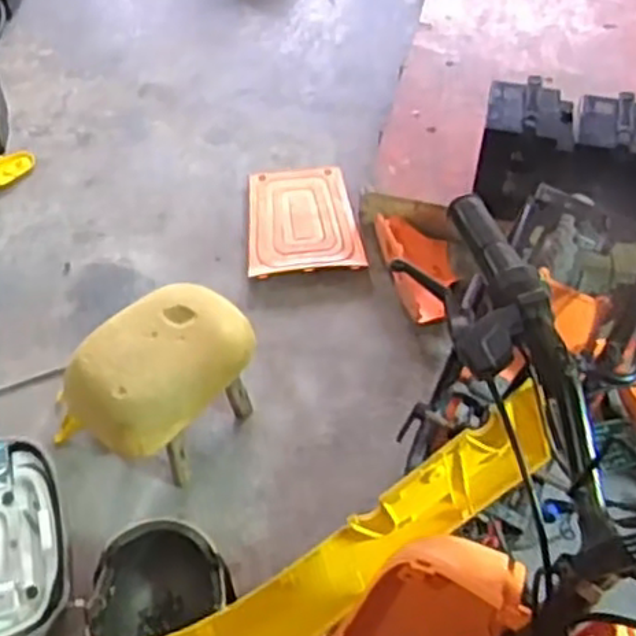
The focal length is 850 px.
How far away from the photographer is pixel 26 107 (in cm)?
230.6

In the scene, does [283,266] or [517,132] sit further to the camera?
[283,266]

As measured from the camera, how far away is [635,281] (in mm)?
1353

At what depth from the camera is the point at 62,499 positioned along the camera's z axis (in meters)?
1.587

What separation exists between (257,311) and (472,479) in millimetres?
1201

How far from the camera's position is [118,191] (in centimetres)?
219.9

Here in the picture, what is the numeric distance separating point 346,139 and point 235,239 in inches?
17.10

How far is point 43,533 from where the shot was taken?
1552 mm

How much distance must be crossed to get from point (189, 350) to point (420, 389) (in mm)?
531

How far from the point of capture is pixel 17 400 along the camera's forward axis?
1768mm

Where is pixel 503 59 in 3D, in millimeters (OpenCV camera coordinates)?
(531, -737, 2368)

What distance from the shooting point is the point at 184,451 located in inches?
65.11

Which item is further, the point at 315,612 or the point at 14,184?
the point at 14,184

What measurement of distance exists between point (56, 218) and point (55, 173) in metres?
0.159

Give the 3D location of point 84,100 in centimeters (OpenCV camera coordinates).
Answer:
(-67.0, -62.1, 235.5)

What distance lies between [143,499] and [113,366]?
325 mm

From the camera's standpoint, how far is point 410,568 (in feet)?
2.343

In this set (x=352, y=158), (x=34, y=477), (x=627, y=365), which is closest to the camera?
(x=627, y=365)

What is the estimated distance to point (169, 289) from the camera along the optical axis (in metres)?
1.602

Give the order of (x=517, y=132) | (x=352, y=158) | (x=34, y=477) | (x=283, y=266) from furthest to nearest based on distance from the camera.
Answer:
(x=352, y=158) → (x=283, y=266) → (x=517, y=132) → (x=34, y=477)

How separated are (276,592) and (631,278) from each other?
838 millimetres

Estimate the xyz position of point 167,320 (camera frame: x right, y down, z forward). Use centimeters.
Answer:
(-27.9, 0.1, 158.1)

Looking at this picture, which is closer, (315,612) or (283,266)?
(315,612)
